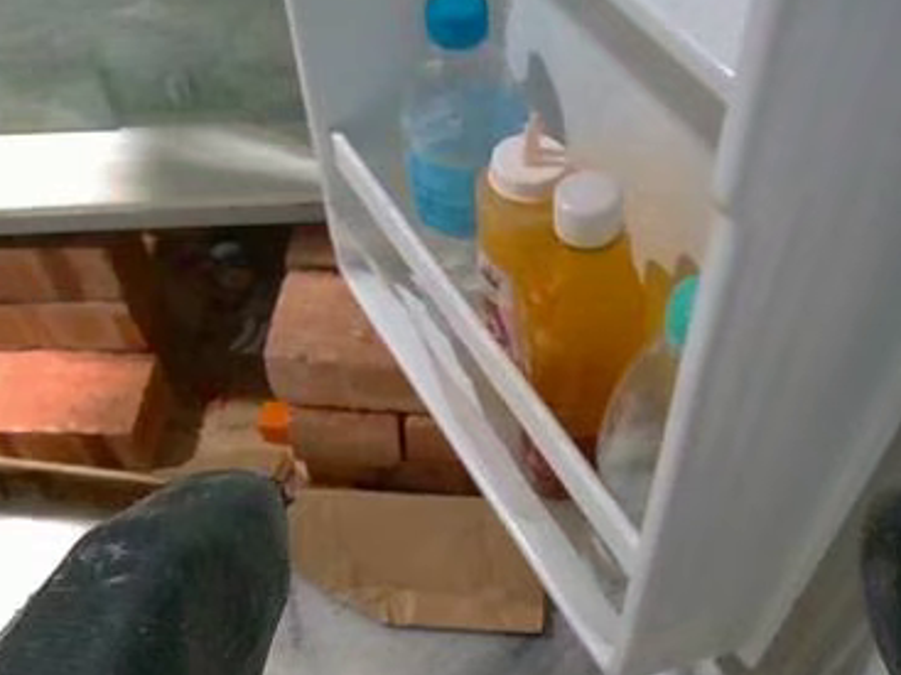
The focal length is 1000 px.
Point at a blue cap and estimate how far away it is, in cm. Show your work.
Position in the image: (457, 8)
Edge pixels: (425, 18), (487, 18)
Apparent size = 487 - 425 = 62 px
Actual size: about 2.8 cm
Distance = focal length * actual size / apparent size = 1000 * 2.8 / 62 = 45.2 cm
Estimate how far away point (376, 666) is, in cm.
83.6
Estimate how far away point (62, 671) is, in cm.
6.2
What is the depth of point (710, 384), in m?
0.278
